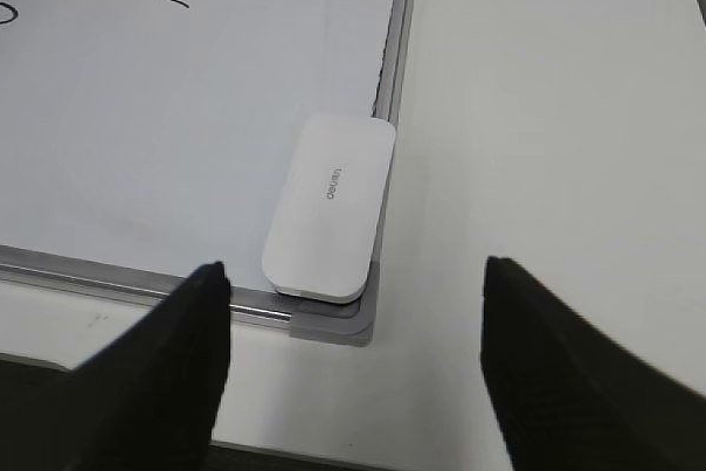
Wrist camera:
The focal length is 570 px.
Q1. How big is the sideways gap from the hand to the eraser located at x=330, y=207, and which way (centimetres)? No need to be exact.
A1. left: 1 centimetre

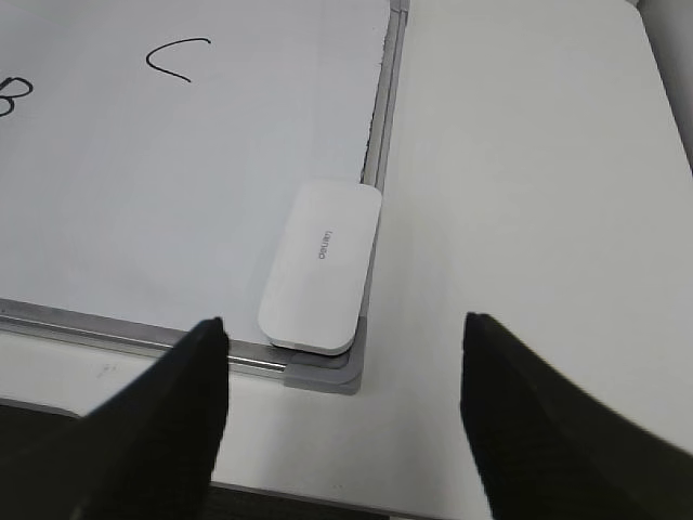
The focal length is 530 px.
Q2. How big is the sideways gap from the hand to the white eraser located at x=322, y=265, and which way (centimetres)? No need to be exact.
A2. left: 1 centimetre

